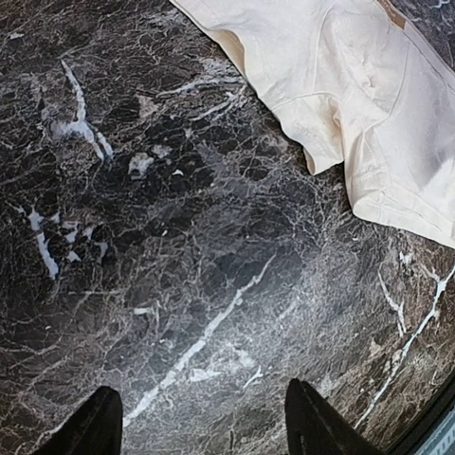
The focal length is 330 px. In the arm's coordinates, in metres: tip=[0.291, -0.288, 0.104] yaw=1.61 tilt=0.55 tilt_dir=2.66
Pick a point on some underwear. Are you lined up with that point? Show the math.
Underwear: pixel (354, 85)
Spot straight below the gripper: (157, 331)
Offset right in the image: about 0.158 m
Offset up in the image: about 0.174 m
Image right, in the arm's axes = (cos(yaw), sin(yaw)) = (cos(1.61), sin(1.61)) = (-0.039, 0.999)
Image up, in the arm's axes = (-sin(yaw), cos(yaw)) = (-0.999, -0.039)
Move = offset right * image right + offset up * image up = 0.158 * (-0.039, 0.999) + 0.174 * (-0.999, -0.039) = (-0.180, 0.151) m
New position = tip + move = (0.291, -0.288) + (-0.180, 0.151) = (0.111, -0.137) m
Length of the move = sqrt((-0.180)^2 + 0.151^2) = 0.235 m
Lined up (within 0.02 m)? 0.235 >= 0.02, so no
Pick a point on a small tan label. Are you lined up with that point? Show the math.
Small tan label: pixel (397, 18)
Spot straight below the gripper: (157, 331)
Offset right in the image: about 0.251 m
Offset up in the image: about 0.284 m
Image right, in the arm's axes = (cos(yaw), sin(yaw)) = (cos(1.61), sin(1.61)) = (-0.039, 0.999)
Image up, in the arm's axes = (-sin(yaw), cos(yaw)) = (-0.999, -0.039)
Move = offset right * image right + offset up * image up = 0.251 * (-0.039, 0.999) + 0.284 * (-0.999, -0.039) = (-0.294, 0.240) m
New position = tip + move = (0.291, -0.288) + (-0.294, 0.240) = (-0.003, -0.048) m
Length of the move = sqrt((-0.294)^2 + 0.240^2) = 0.380 m
Lined up (within 0.02 m)? 0.380 >= 0.02, so no
